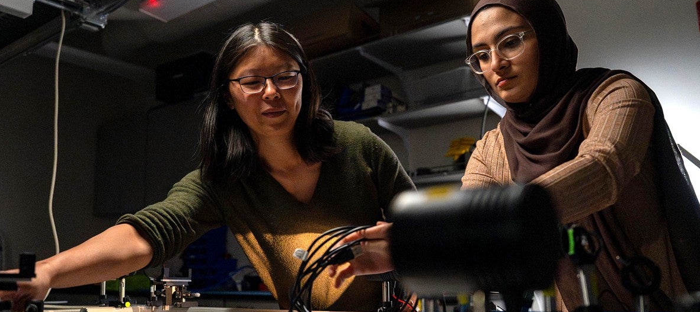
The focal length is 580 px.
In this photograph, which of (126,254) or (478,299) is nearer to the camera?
(478,299)

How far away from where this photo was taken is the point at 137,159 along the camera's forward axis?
13.8ft

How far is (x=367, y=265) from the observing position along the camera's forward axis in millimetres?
753

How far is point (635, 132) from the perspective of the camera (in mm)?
876

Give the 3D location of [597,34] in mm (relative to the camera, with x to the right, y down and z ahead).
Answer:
(1135, -557, 2706)

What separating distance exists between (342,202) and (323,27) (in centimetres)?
194

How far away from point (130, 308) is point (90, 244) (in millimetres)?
321

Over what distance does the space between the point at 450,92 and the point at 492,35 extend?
5.70ft

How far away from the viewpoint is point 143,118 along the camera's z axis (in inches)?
166

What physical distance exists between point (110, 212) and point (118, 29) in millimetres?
1396

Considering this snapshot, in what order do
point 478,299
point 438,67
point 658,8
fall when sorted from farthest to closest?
point 438,67 → point 658,8 → point 478,299

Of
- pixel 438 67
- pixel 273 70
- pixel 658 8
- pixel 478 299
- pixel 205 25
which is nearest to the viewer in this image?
pixel 478 299

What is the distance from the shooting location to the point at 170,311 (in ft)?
4.33

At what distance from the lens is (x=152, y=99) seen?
15.4 ft

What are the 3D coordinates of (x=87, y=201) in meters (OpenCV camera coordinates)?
(-2.08, 0.36, 4.48)

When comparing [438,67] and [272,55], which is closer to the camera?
[272,55]

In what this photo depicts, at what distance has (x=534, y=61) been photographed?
107 centimetres

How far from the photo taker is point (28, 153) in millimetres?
4180

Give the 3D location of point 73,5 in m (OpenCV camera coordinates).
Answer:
(-0.71, -0.39, 1.47)

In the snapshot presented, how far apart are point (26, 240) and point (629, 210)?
4.25 m

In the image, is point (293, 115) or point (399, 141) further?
point (399, 141)

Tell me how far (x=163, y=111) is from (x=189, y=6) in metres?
1.23

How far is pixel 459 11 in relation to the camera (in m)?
2.68
